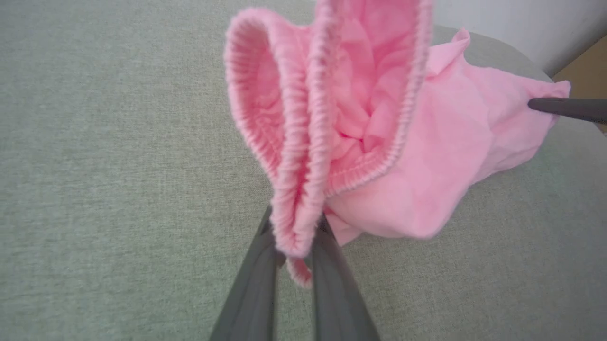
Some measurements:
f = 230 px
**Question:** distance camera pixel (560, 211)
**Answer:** I'd say 22.1 centimetres.

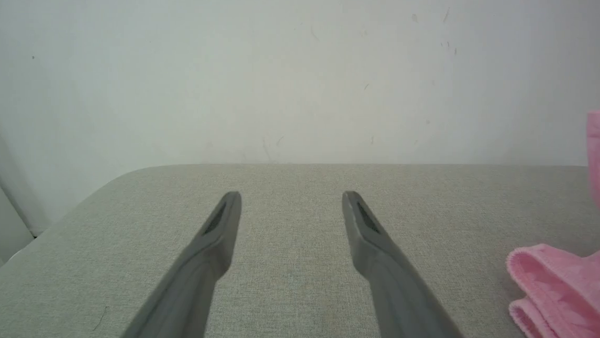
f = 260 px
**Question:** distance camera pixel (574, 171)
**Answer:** I'd say 45.3 centimetres.

